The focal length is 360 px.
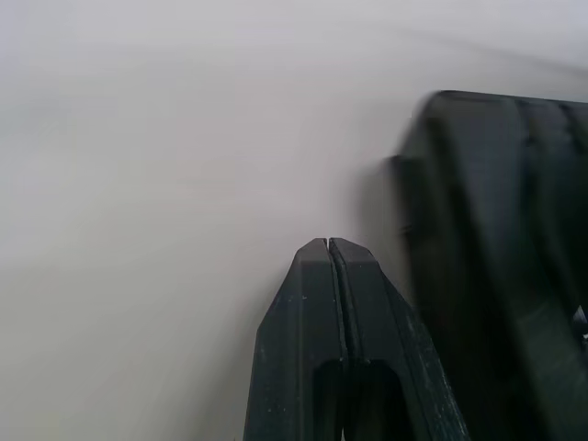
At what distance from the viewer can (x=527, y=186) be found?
8.8 centimetres

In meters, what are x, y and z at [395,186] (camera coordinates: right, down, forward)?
(0.031, -0.012, 0.112)

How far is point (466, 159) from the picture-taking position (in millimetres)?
90

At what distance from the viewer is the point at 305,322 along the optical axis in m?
0.06

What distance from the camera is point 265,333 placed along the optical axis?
0.202 ft

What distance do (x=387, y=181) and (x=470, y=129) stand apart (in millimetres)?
29

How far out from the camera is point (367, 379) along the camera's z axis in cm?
5.8

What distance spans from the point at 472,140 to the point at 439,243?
2.8 cm

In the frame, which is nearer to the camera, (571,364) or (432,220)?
(571,364)

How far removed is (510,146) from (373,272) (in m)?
0.05

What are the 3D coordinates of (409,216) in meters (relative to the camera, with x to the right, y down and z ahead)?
(0.033, -0.002, 0.104)

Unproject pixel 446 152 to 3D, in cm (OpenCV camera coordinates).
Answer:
(3.9, -1.8, 9.3)

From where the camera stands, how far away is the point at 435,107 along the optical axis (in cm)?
9.8

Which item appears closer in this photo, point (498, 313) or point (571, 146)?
point (498, 313)

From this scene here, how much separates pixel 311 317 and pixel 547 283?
0.05 m

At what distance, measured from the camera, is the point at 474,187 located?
8.7 centimetres

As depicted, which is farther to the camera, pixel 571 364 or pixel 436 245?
pixel 436 245

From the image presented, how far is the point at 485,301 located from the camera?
0.08 metres

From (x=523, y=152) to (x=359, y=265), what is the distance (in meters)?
0.06

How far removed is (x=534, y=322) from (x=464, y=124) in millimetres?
51

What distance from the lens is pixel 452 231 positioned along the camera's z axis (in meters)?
0.09
